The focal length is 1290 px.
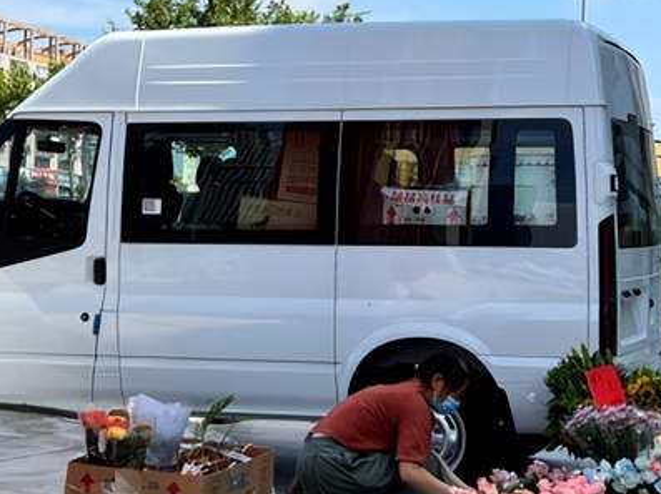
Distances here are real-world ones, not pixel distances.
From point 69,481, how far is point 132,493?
32cm

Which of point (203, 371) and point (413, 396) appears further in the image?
point (203, 371)

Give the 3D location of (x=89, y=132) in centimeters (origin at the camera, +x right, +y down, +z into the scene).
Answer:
(-155, -74, 821)

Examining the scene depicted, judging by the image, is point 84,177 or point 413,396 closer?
point 413,396

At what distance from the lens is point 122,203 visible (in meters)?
8.13

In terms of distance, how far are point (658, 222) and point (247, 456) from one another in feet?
13.9

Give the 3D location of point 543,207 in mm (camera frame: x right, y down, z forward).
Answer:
(1255, -236, 7597)

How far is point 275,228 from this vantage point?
311 inches

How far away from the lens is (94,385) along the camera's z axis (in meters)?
8.24

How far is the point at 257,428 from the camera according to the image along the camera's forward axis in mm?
10300

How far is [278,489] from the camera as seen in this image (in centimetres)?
816

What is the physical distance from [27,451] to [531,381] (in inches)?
115

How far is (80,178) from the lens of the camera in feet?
27.0

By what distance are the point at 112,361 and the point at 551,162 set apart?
9.86 ft

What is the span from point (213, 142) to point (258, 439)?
2.82 meters

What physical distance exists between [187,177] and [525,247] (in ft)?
7.08

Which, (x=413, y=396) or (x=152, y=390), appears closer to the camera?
(x=413, y=396)

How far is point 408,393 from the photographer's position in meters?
6.10

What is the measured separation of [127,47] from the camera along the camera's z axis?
8.23 m

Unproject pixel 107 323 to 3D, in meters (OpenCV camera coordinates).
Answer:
(-1.41, 0.49, 8.13)

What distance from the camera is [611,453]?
6.29 meters
